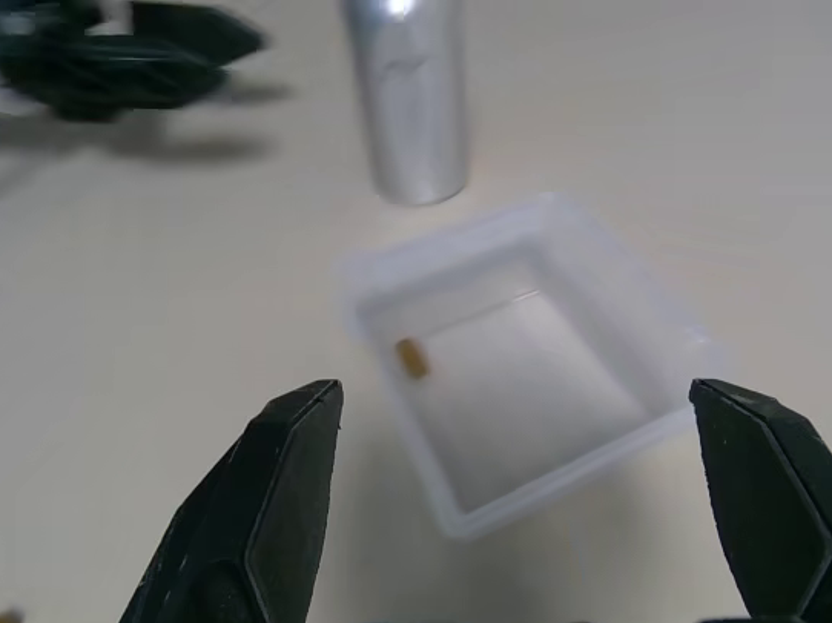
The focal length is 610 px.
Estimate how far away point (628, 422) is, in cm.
22.7
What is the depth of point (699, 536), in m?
0.20
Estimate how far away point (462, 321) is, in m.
0.27
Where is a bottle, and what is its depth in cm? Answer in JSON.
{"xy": [407, 40], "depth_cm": 26.4}
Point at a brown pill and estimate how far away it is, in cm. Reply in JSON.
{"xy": [410, 352], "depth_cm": 25.4}
